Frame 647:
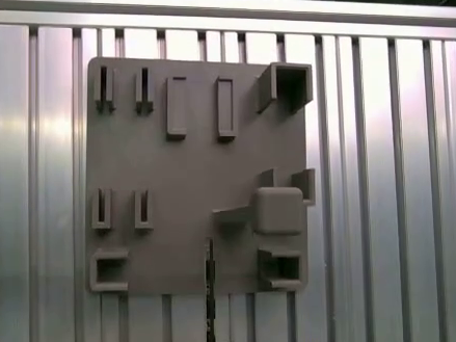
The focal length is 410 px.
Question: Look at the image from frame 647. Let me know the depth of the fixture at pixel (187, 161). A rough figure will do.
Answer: about 38 cm

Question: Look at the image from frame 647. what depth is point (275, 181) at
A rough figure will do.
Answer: about 36 cm

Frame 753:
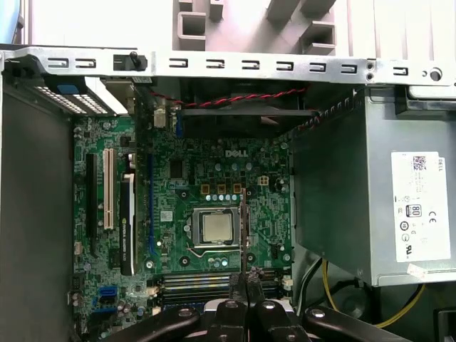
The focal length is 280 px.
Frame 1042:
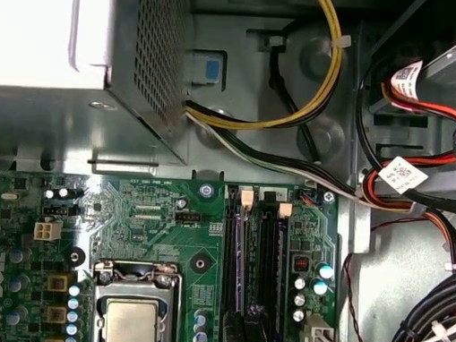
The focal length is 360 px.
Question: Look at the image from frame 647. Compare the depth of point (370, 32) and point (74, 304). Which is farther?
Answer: point (370, 32)

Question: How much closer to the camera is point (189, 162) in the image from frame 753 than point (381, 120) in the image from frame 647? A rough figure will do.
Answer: 11 cm

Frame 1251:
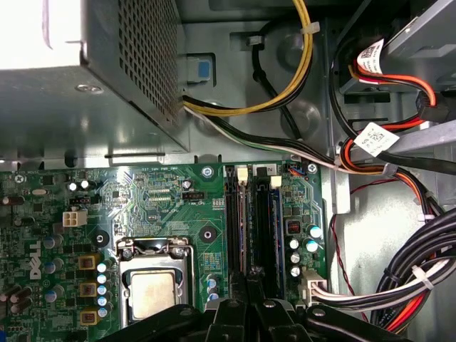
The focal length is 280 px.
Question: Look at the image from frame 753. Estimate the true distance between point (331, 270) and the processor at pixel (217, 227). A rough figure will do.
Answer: about 16 cm

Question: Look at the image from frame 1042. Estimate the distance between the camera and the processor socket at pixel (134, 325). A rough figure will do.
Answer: about 20 cm

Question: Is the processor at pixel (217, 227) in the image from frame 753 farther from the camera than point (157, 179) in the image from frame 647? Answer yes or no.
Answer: no

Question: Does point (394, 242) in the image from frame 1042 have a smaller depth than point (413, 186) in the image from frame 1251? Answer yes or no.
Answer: no

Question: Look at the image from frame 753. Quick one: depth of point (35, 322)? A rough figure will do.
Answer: about 23 cm

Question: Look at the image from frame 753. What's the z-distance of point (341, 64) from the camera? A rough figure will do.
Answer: about 18 cm

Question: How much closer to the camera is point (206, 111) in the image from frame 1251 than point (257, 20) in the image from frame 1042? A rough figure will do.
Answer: 5 cm

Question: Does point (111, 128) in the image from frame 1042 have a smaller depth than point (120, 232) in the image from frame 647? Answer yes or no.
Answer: yes

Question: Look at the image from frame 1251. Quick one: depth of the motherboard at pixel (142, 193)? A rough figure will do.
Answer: about 20 cm

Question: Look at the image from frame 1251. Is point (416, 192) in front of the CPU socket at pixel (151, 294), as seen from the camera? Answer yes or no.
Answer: yes

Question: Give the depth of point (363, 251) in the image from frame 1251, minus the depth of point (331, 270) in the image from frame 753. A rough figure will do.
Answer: -14 cm

